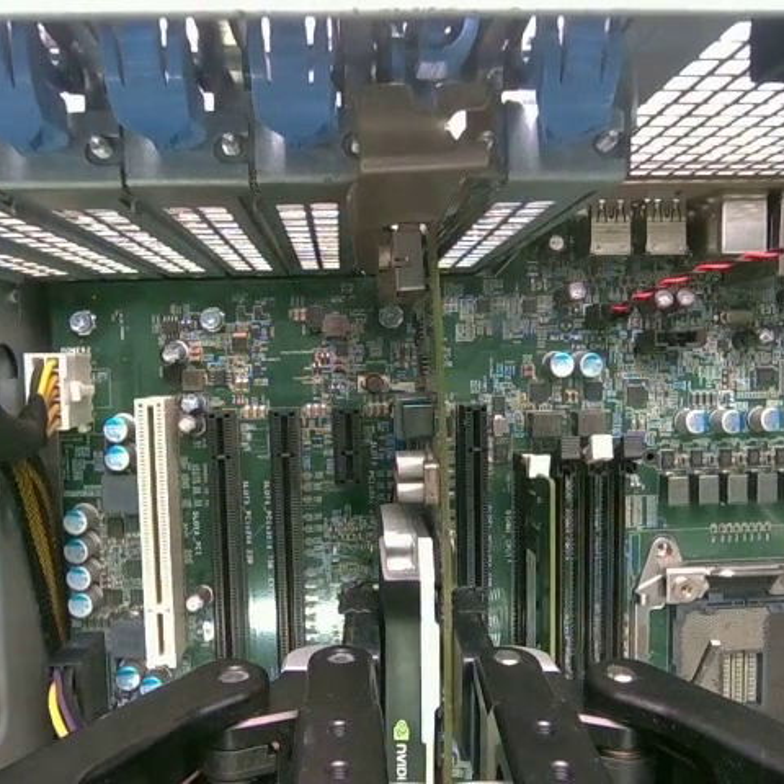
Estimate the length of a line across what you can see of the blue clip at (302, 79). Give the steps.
Physical span ≈ 1.1 cm
Edges: (252, 85), (330, 77)
Apparent span = √((330 − 252)² + (85 − 77)²) = 78 px
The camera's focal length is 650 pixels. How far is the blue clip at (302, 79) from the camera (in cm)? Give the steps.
Distance from the camera = focal length × physical span / apparent span = 650 × 1.1 / 78 = 9.2 cm
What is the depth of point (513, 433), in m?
0.22
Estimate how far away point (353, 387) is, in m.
0.21
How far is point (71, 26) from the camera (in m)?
0.09
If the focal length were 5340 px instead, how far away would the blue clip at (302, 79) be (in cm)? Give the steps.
Distance from the camera = focal length × physical span / apparent span = 5340 × 1.1 / 78 = 75.3 cm
